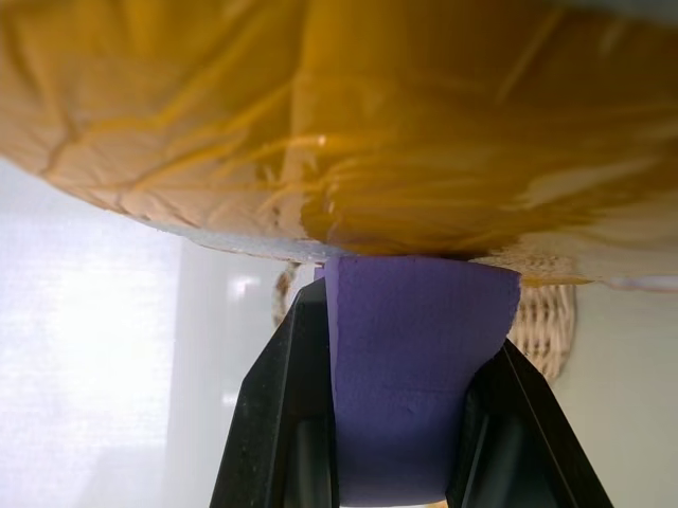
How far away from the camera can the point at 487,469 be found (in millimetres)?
63

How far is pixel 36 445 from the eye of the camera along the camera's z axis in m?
0.369

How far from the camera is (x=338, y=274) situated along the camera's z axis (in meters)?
0.060

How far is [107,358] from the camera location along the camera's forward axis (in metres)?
0.373

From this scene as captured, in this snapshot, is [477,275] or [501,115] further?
[477,275]

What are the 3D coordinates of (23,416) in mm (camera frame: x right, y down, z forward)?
(-279, 144, 369)

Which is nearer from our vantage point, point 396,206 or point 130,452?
point 396,206

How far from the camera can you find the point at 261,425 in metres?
0.058

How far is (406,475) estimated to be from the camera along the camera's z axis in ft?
0.223

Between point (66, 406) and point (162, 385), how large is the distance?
0.289ft

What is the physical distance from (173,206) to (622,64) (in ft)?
0.198

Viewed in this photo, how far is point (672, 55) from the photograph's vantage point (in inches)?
1.38

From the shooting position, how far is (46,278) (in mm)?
369

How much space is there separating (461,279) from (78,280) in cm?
39.8

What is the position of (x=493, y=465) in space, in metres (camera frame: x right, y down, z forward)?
(0.024, 0.032, 0.063)

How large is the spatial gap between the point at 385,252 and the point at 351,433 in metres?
0.028

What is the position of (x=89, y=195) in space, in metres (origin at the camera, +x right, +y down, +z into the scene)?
(-0.040, -0.010, 0.068)

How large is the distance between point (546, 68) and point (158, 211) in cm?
5.9

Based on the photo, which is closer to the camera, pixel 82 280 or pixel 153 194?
pixel 153 194

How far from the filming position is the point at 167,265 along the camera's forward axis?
37.5 centimetres

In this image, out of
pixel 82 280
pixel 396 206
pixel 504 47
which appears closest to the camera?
pixel 504 47

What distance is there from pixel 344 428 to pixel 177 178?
4.4cm

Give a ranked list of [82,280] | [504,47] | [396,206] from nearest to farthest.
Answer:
[504,47], [396,206], [82,280]
